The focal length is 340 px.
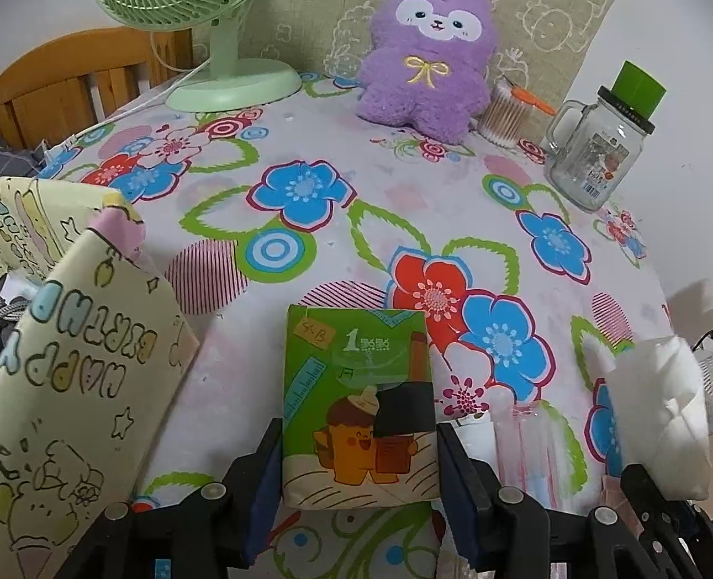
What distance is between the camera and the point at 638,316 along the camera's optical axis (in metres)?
0.237

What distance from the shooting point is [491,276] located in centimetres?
22.1

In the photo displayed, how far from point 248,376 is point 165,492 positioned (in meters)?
0.070

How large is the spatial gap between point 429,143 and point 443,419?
0.276 metres

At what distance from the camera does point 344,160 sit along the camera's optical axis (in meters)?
0.276

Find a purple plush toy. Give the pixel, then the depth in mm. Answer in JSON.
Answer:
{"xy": [426, 59], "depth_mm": 278}

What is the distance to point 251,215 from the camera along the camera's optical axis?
219 mm

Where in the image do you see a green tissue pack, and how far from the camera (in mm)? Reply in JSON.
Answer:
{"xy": [357, 404], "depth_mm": 104}

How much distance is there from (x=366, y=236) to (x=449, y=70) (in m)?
0.216

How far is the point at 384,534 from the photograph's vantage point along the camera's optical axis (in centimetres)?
11.9

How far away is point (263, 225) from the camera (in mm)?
215

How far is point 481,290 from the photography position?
0.211m

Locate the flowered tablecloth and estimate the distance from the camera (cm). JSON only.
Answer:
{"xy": [299, 263], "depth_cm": 20.0}

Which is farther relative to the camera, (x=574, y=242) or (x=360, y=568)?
(x=574, y=242)

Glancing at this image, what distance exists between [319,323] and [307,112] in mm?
297

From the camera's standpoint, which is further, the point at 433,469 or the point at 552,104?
the point at 552,104

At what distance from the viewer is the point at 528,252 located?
0.247 m

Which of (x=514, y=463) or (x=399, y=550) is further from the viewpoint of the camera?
(x=514, y=463)

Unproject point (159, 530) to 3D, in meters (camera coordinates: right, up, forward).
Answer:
(-0.048, -0.055, 0.055)

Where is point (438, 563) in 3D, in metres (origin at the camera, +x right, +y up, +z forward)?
(0.037, -0.117, 0.109)
